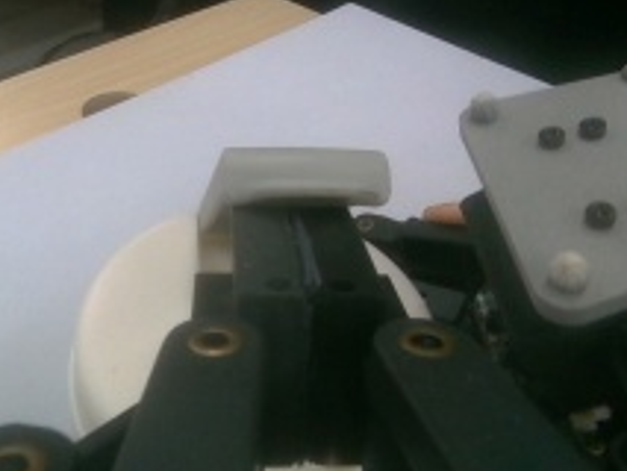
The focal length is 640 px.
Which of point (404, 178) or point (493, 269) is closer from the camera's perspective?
point (493, 269)

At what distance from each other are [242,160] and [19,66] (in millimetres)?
1732

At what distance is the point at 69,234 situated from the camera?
30.4cm

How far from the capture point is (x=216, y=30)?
1.740 ft

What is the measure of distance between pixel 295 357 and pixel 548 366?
36 millimetres

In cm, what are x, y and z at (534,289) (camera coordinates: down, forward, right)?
(0.8, 9.6, 3.1)

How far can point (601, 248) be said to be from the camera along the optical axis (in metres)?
0.10

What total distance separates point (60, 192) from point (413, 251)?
21.7cm

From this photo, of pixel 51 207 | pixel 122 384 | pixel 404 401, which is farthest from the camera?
pixel 51 207

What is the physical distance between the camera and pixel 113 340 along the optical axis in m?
0.12

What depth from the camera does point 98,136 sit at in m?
0.36

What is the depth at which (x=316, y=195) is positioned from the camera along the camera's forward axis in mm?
115

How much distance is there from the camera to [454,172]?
1.297ft

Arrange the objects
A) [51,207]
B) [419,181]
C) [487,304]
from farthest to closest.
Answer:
[419,181] → [51,207] → [487,304]

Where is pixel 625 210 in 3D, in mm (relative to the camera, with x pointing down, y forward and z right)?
(-4, 106, 47)

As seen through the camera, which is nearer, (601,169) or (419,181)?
(601,169)

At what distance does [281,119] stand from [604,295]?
330 mm

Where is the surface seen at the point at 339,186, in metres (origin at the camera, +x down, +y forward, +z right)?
(-0.009, 0.115, 0.004)

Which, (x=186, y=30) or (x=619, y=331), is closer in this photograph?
(x=619, y=331)

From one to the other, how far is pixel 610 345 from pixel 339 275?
0.04 meters

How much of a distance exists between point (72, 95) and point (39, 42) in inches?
58.09

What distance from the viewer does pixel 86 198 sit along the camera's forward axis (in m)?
0.32

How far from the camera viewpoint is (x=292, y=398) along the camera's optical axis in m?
0.08
